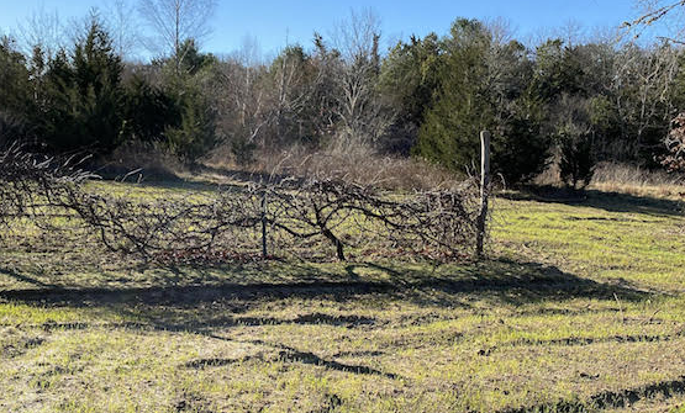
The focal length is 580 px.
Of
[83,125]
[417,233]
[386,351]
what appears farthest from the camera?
[83,125]

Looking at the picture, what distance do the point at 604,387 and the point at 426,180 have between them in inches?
539

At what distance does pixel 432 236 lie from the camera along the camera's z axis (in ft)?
25.3

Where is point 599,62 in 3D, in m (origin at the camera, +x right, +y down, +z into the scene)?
(13.09, -7.37, 30.41)

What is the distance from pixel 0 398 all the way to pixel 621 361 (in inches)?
174

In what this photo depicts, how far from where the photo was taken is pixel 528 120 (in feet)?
59.6

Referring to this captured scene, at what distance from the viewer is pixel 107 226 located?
22.0 feet

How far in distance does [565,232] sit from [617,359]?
6.88 m

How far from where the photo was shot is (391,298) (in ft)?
20.1

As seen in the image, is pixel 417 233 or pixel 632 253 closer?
pixel 417 233

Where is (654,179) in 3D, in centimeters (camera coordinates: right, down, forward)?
(1171, -101, 2240)

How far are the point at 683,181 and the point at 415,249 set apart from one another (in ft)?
54.8

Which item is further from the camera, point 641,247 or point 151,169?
point 151,169

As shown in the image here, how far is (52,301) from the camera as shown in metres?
5.34

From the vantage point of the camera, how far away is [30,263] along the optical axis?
250 inches

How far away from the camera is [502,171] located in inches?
740

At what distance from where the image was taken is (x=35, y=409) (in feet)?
10.6

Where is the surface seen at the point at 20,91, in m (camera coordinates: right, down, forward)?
(-10.53, -3.75, 18.42)

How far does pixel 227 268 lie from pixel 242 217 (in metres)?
0.65

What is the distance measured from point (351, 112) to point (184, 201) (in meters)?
21.3

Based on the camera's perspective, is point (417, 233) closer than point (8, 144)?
Yes

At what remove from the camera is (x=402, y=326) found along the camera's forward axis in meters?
5.27

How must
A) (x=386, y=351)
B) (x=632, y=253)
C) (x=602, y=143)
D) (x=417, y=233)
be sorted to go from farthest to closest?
(x=602, y=143)
(x=632, y=253)
(x=417, y=233)
(x=386, y=351)
